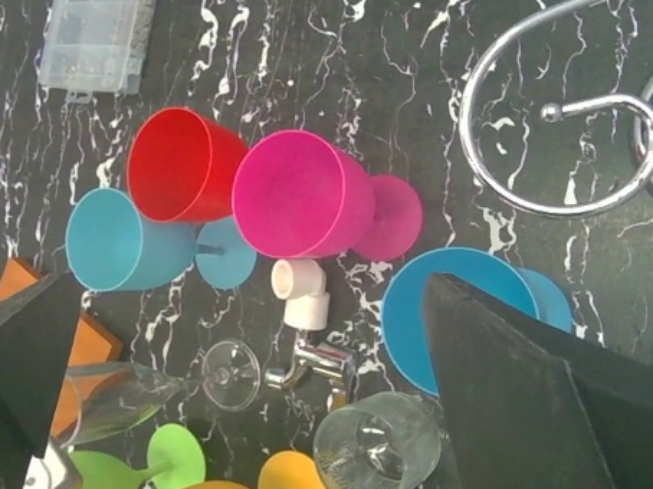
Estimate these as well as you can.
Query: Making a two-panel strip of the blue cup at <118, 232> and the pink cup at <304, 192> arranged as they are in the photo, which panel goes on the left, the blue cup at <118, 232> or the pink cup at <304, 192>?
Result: the blue cup
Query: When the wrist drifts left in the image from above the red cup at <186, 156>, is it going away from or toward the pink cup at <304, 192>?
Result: away from
